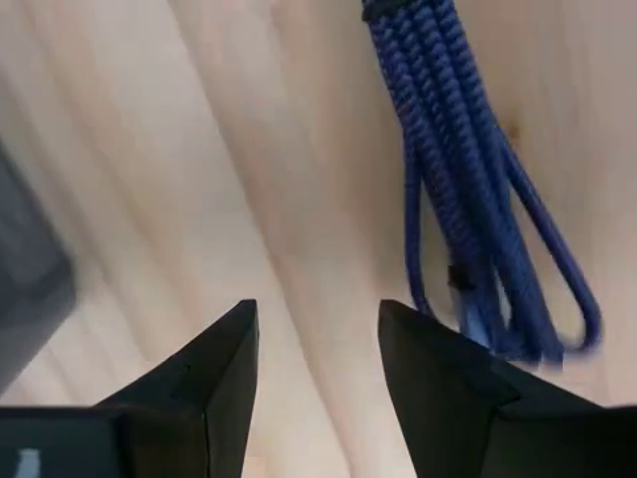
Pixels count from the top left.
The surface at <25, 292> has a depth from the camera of 13.5cm.
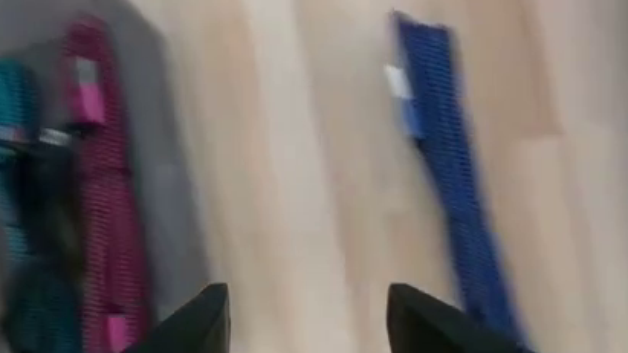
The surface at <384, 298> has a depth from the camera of 22.6cm.
